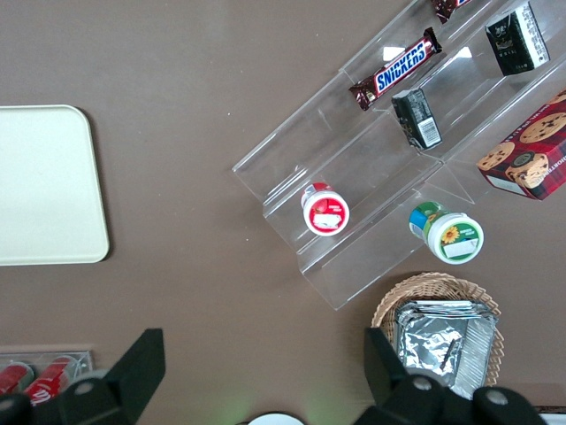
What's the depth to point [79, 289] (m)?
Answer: 0.610 m
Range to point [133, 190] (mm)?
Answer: 565 mm
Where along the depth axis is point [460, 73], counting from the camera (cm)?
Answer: 52.7 cm
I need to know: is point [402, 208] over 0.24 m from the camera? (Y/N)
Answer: Y
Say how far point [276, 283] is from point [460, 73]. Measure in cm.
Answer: 44.1 cm
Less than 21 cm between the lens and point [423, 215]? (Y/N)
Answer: N
